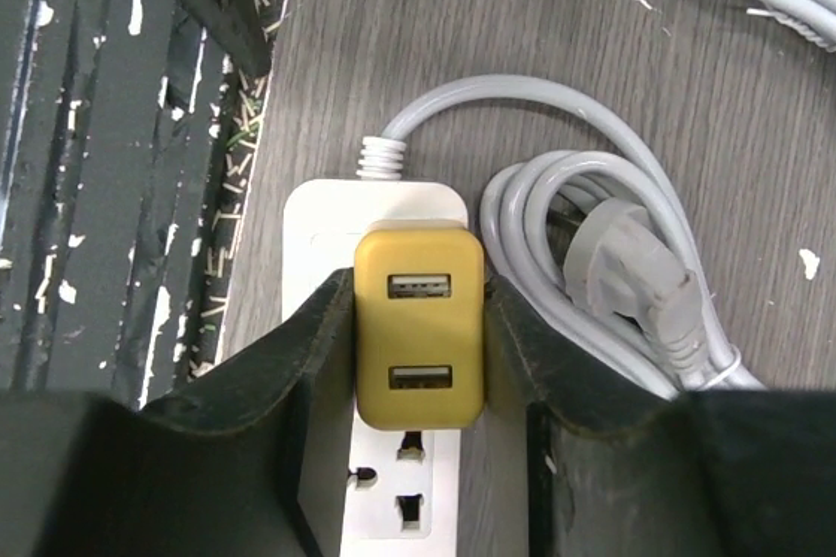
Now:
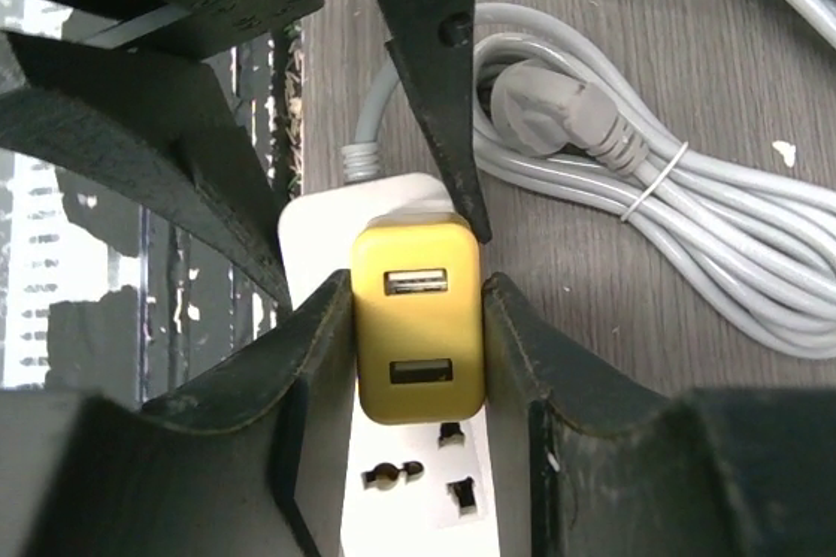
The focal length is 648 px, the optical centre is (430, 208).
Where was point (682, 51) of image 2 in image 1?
[743, 121]
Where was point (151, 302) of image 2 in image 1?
[4, 267]
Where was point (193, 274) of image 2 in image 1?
[75, 240]
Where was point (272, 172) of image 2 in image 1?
[216, 128]
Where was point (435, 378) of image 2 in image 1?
moved
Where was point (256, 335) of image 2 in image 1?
[153, 340]
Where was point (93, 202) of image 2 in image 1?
out of view
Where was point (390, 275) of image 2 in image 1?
moved
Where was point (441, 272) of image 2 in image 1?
moved
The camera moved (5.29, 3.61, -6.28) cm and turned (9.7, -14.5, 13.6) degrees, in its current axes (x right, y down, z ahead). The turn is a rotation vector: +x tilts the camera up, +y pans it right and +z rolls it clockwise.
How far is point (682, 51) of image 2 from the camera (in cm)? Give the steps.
Same point in image 1: (743, 121)
Lens distortion: small
Corrected for the turn = (743, 121) rotated by (-9.7, 14.5, -13.6) degrees = (946, 122)
Shift in x = 946 - 682 = 264 px
Pixels from centre = 946 - 430 = 516 px
Depth = (focal length * move right - pixels from centre * move ahead) / shift = (648 * 5.29 - 516 * (-6.28)) / 264 = (3427.92 - (-3240.48)) / 264 = 6668.4 / 264 = 25.3 cm
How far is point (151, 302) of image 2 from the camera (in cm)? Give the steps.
Same point in image 1: (4, 267)
Lens distortion: small
Corrected for the turn = (4, 267) rotated by (-9.7, 14.5, -13.6) degrees = (232, 440)
Shift in y = 440 - 302 = 138 px
Pixels from centre = 440 - 208 = 232 px
Depth = (focal length * move down - pixels from centre * move ahead) / shift = (648 * 3.61 - 232 * (-6.28)) / 138 = (2339.28 - (-1456.96)) / 138 = 3796.24 / 138 = 27.5 cm
